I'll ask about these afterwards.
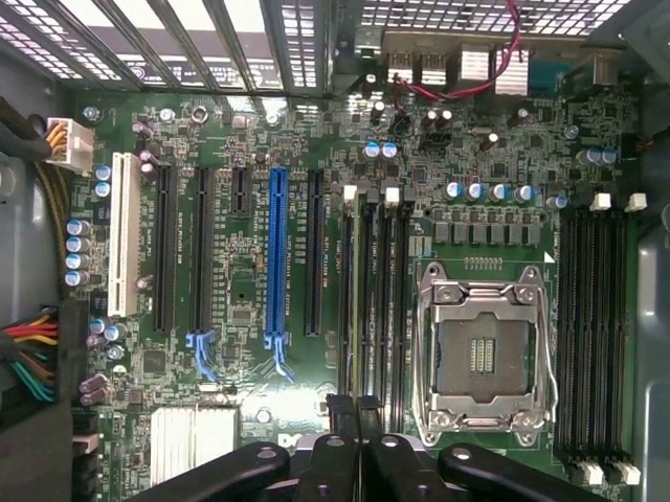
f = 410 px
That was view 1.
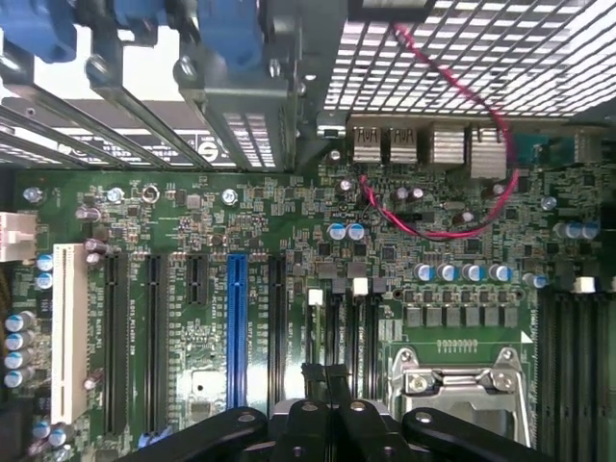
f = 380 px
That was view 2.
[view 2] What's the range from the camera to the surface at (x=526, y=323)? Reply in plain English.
The camera is separated from the surface at (x=526, y=323) by 20.5 centimetres.
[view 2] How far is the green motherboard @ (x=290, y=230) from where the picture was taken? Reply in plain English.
The distance from the camera to the green motherboard @ (x=290, y=230) is 20.0 centimetres.
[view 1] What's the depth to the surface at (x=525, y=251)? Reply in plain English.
The surface at (x=525, y=251) appears at a camera distance of 23.6 centimetres.
